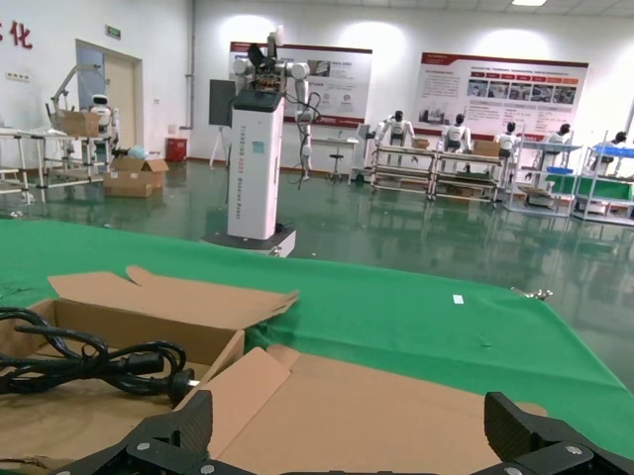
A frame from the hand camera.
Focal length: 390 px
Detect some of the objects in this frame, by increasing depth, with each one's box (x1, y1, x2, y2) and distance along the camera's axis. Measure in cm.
1. open cardboard box: [0, 267, 297, 468], 35.1 cm
2. open cardboard box: [204, 345, 499, 475], 35.9 cm
3. black power cable: [0, 307, 194, 406], 38.7 cm
4. white humanoid robot: [204, 27, 321, 257], 252.3 cm
5. metal shelf cart: [0, 133, 32, 205], 420.5 cm
6. open cardboard box: [104, 156, 168, 197], 488.2 cm
7. metal shelf cart: [572, 145, 634, 227], 509.1 cm
8. white humanoid robot: [88, 94, 120, 149], 512.0 cm
9. green exit sign: [106, 26, 121, 40], 555.8 cm
10. metal shelf cart: [504, 141, 582, 218], 572.5 cm
11. white humanoid robot: [494, 122, 520, 186], 574.1 cm
12. metal shelf cart: [434, 152, 506, 204], 589.4 cm
13. white humanoid robot: [441, 114, 472, 153], 601.0 cm
14. wall poster board: [412, 53, 588, 140], 615.9 cm
15. white humanoid robot: [374, 111, 415, 166], 630.3 cm
16. metal shelf cart: [370, 145, 437, 197], 637.0 cm
17. wall poster board: [230, 42, 372, 128], 655.9 cm
18. red box: [165, 139, 187, 162], 692.7 cm

